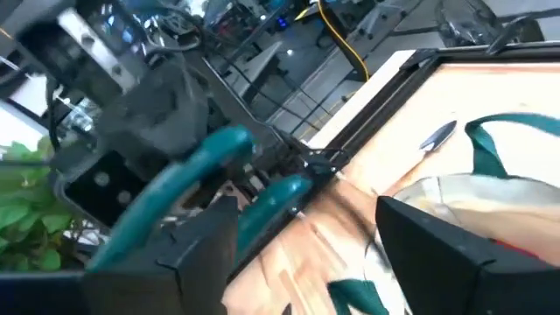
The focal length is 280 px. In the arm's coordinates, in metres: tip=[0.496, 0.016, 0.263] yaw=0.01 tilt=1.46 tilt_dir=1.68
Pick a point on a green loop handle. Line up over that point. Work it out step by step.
Green loop handle: pixel (486, 162)
Spot straight below the gripper: below the image
Error right in the image ≈ 0.072 m
Error up in the image ≈ 0.069 m
Image right, in the arm's axes = (cos(yaw), sin(yaw)) = (cos(0.01), sin(0.01)) = (1.000, 0.010)
Image up, in the arm's axes = (-sin(yaw), cos(yaw)) = (-0.010, 1.000)
Move = error right × image right + error up × image up = 0.072 × (1.000, 0.010) + 0.069 × (-0.010, 1.000) = (0.071, 0.070) m
Target = tip + move = (0.496, 0.016) + (0.071, 0.070) = (0.567, 0.086) m
Distance to move = √(0.071² + 0.070²) = 0.100 m
Lined up before moving (within 0.02 m)? 0.100 ≥ 0.02, so no
